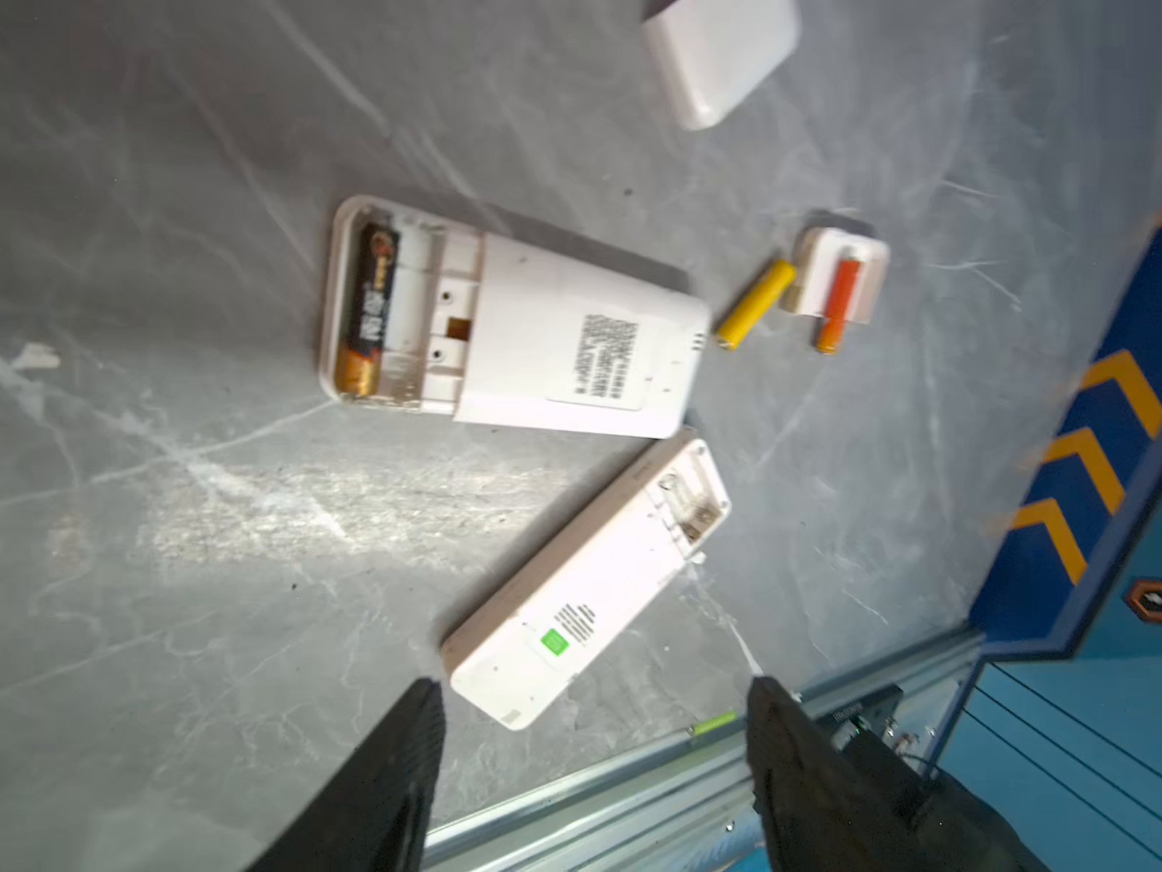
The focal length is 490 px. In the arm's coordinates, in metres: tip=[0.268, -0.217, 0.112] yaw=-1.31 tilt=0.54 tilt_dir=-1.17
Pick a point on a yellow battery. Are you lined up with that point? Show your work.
Yellow battery: at (757, 304)
Where the gripper would land: (449, 482)
Gap right in the image ≈ 0.132 m
Gap up in the image ≈ 0.050 m
Image right, in the arm's axes = (cos(yaw), sin(yaw)) = (cos(-1.31), sin(-1.31)) = (0.258, -0.966)
Image up, in the arm's axes = (-sin(yaw), cos(yaw)) = (0.966, 0.258)
Move = gap right * image right + gap up * image up = 0.132 * (0.258, -0.966) + 0.050 * (0.966, 0.258) = (0.082, -0.115) m
Target = tip + move = (0.268, -0.217) + (0.082, -0.115) = (0.350, -0.332) m
Distance to move = sqrt(0.082^2 + (-0.115)^2) = 0.141 m
Lined up (within 0.02 m)? 0.141 >= 0.02, so no
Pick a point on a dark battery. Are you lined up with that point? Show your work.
Dark battery: at (366, 309)
Where the gripper would land: (449, 482)
Gap right in the image ≈ -0.019 m
Gap up in the image ≈ 0.060 m
Image right, in the arm's axes = (cos(yaw), sin(yaw)) = (cos(-1.31), sin(-1.31)) = (0.258, -0.966)
Image up, in the arm's axes = (-sin(yaw), cos(yaw)) = (0.966, 0.258)
Move = gap right * image right + gap up * image up = -0.019 * (0.258, -0.966) + 0.060 * (0.966, 0.258) = (0.053, 0.034) m
Target = tip + move = (0.268, -0.217) + (0.053, 0.034) = (0.321, -0.183) m
Distance to move = sqrt(0.053^2 + 0.034^2) = 0.063 m
Lined up (within 0.02 m)? 0.063 >= 0.02, so no
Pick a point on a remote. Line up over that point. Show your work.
Remote: at (521, 333)
Where the gripper would land: (449, 482)
Gap right in the image ≈ 0.023 m
Gap up in the image ≈ 0.051 m
Image right, in the arm's axes = (cos(yaw), sin(yaw)) = (cos(-1.31), sin(-1.31)) = (0.258, -0.966)
Image up, in the arm's axes = (-sin(yaw), cos(yaw)) = (0.966, 0.258)
Move = gap right * image right + gap up * image up = 0.023 * (0.258, -0.966) + 0.051 * (0.966, 0.258) = (0.055, -0.009) m
Target = tip + move = (0.268, -0.217) + (0.055, -0.009) = (0.323, -0.226) m
Distance to move = sqrt(0.055^2 + (-0.009)^2) = 0.056 m
Lined up to begin with (within 0.02 m)? 0.056 >= 0.02, so no
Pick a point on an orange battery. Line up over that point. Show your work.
Orange battery: at (840, 302)
Where the gripper would land: (449, 482)
Gap right in the image ≈ 0.190 m
Gap up in the image ≈ 0.046 m
Image right, in the arm's axes = (cos(yaw), sin(yaw)) = (cos(-1.31), sin(-1.31)) = (0.258, -0.966)
Image up, in the arm's axes = (-sin(yaw), cos(yaw)) = (0.966, 0.258)
Move = gap right * image right + gap up * image up = 0.190 * (0.258, -0.966) + 0.046 * (0.966, 0.258) = (0.093, -0.172) m
Target = tip + move = (0.268, -0.217) + (0.093, -0.172) = (0.361, -0.389) m
Distance to move = sqrt(0.093^2 + (-0.172)^2) = 0.196 m
Lined up to begin with (within 0.02 m)? 0.196 >= 0.02, so no
